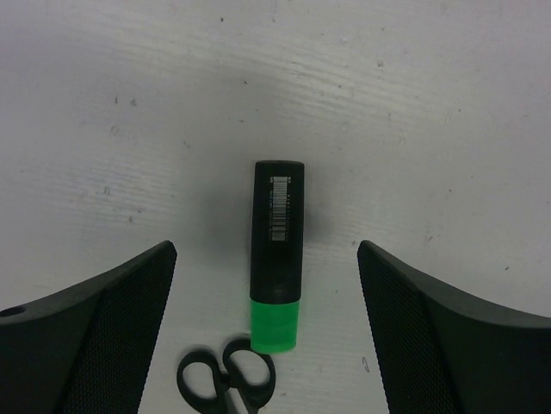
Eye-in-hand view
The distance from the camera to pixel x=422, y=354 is 3.4 inches.
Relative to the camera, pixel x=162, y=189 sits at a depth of 6.6 inches.
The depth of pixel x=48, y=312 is 3.0 inches.
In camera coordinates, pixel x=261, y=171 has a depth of 6.3 inches.
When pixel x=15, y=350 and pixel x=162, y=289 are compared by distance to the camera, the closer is pixel x=15, y=350.
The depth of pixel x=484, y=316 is 2.8 inches.
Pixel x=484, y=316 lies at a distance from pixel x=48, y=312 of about 3.8 inches.
